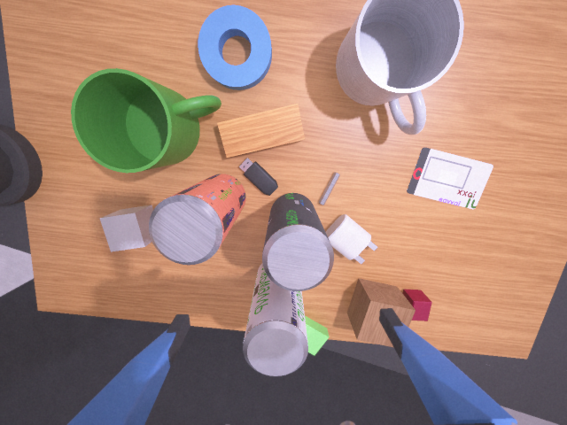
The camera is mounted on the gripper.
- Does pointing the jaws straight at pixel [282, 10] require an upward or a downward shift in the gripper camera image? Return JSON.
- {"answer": "up"}
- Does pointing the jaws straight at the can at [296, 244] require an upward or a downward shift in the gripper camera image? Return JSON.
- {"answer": "up"}
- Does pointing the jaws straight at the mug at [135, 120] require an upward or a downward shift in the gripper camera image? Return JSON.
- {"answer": "up"}
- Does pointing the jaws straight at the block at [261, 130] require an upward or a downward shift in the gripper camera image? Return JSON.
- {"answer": "up"}
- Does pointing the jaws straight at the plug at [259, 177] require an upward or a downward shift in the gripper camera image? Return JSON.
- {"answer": "up"}
